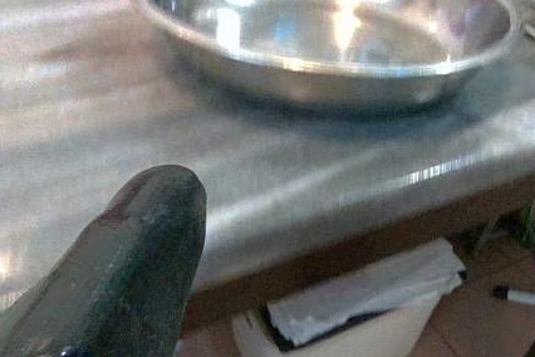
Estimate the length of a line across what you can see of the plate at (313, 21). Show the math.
True span ≈ 13.3 cm
Edges: (135, 4), (511, 41)
Apparent span = √((511 - 135)² + (41 - 4)²) = 378 px
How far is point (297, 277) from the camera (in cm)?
16.1
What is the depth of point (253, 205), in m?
0.141
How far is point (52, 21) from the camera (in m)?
0.214
